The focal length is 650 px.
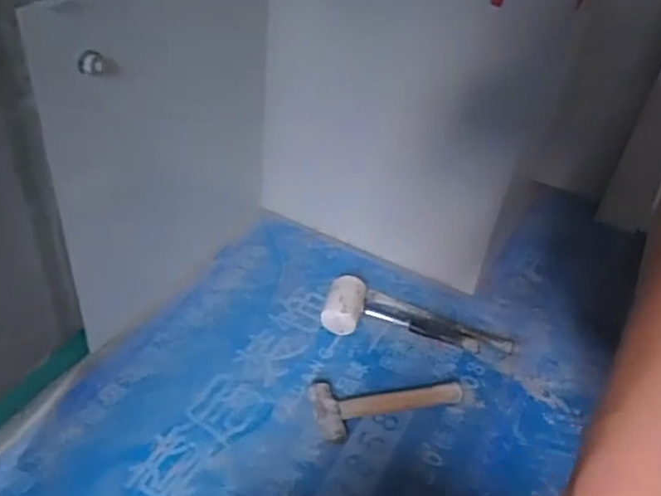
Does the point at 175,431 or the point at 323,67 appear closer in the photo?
the point at 175,431

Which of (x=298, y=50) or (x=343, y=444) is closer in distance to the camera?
(x=343, y=444)

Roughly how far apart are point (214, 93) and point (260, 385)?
57.5 cm

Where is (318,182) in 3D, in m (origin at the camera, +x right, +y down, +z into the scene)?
(-0.030, -0.155, 1.515)

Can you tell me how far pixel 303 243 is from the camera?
1.333m

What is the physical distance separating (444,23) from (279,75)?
0.331 m

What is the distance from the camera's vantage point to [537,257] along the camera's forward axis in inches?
53.91

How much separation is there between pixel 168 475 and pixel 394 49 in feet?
2.806

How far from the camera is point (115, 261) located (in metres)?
1.420

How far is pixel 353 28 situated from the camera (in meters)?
1.187

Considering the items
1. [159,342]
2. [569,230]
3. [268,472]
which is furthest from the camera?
[569,230]

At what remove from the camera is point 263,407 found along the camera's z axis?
103.7 cm

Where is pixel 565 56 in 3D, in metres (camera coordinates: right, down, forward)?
(0.491, -0.400, 1.361)

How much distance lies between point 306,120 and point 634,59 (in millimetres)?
715

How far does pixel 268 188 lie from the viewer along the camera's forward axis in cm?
151.0

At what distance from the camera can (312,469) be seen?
96.7cm

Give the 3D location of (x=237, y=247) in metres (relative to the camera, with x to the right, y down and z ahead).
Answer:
(-0.189, -0.001, 1.306)

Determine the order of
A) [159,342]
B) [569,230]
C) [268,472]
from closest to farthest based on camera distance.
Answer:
[268,472], [159,342], [569,230]

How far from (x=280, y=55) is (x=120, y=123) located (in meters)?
0.329

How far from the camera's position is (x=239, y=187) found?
1481 millimetres

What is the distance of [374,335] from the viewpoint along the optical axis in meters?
1.186

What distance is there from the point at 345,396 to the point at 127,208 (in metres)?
0.639
